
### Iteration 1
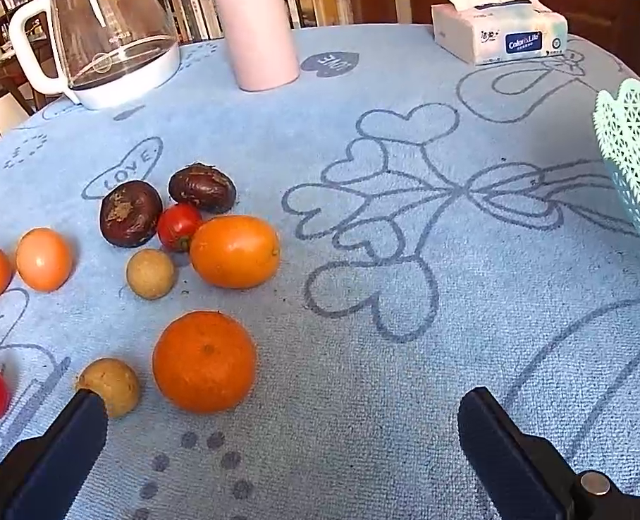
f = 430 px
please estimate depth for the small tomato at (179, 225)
8.8 in

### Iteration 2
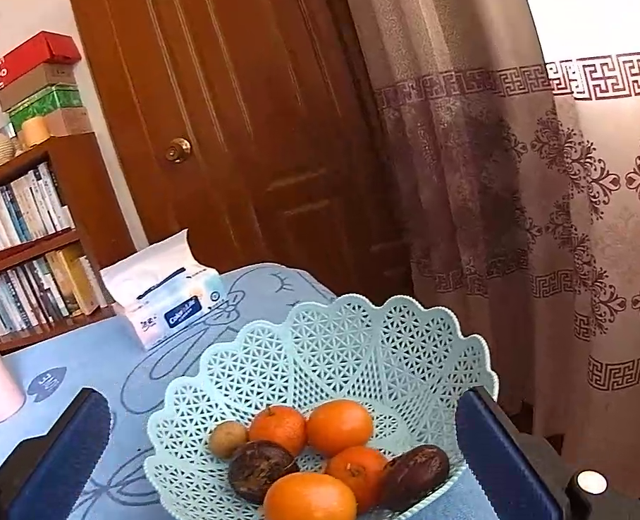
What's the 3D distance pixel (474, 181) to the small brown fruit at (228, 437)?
26.6 in
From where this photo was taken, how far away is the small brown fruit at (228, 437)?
10.2 in
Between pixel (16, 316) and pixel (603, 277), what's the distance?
61.7 in
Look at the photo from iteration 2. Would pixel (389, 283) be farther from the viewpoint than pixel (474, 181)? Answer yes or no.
Yes
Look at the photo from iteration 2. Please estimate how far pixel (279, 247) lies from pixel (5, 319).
39.0 in
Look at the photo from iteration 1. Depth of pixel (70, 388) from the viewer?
6.8 in
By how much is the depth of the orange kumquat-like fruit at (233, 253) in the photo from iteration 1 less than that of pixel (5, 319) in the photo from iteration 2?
39.6 in
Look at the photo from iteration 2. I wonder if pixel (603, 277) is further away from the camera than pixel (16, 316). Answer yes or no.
No
